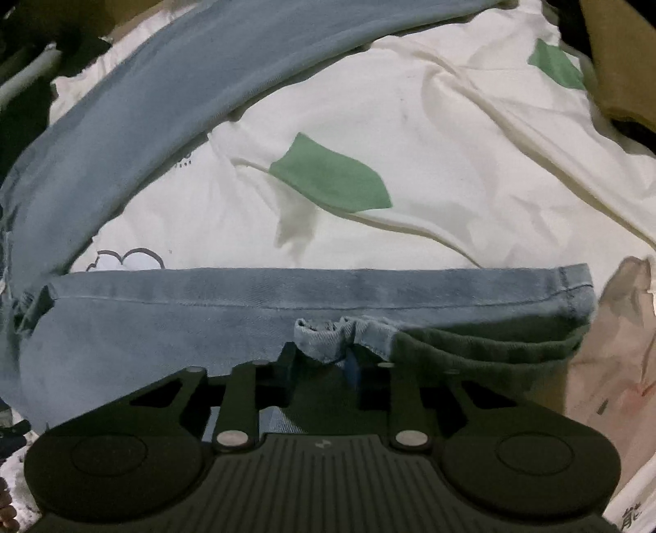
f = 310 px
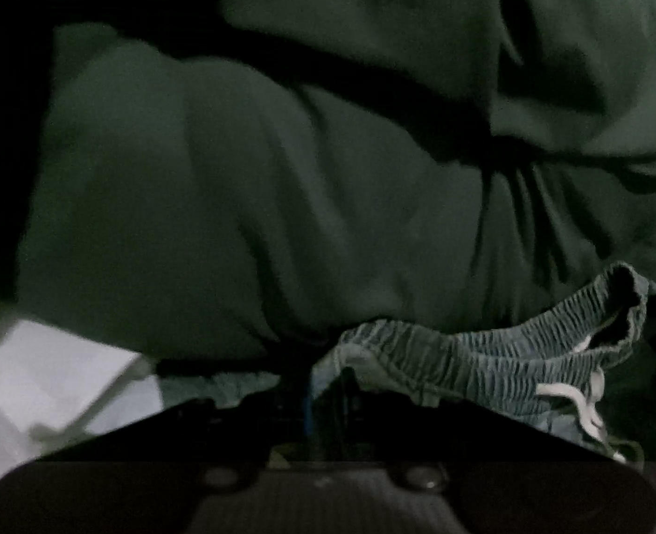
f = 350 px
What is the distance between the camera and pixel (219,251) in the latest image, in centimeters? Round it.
16

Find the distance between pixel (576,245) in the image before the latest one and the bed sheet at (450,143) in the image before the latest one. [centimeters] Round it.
9

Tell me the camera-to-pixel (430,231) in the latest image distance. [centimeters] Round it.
19

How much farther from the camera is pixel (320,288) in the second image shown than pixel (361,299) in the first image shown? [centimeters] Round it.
4

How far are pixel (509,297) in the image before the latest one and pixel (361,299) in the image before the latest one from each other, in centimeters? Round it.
7

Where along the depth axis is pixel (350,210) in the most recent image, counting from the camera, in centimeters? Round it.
17

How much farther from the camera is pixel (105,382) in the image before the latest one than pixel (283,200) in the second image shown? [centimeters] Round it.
6

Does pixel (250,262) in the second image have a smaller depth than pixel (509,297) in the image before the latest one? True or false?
False

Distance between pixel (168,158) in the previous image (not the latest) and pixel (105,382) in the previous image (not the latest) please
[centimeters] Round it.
21

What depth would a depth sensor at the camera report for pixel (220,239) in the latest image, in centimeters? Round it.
16

